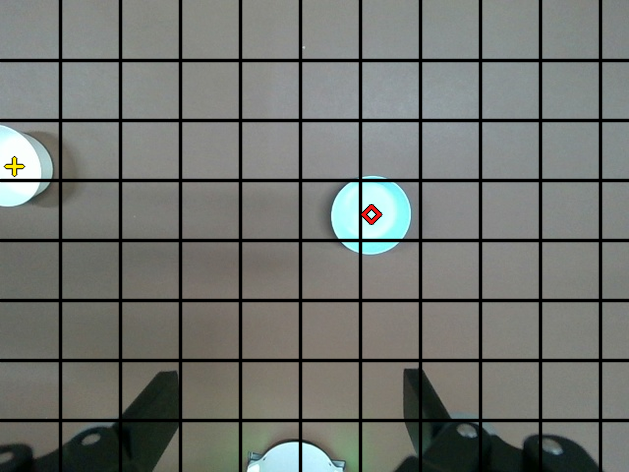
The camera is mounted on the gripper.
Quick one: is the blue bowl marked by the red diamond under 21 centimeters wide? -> Yes.
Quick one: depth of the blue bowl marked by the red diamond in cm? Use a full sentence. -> The distance between the camera and the blue bowl marked by the red diamond comes out to 60.7 centimeters.
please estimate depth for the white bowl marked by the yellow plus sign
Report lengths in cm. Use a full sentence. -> From where the picture was taken, the white bowl marked by the yellow plus sign is about 55.8 centimeters away.
